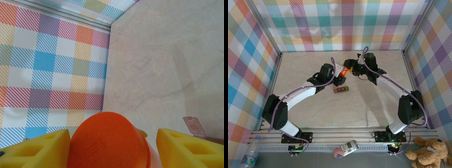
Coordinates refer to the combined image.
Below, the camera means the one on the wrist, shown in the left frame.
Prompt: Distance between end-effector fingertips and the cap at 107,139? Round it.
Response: It's 1 cm.

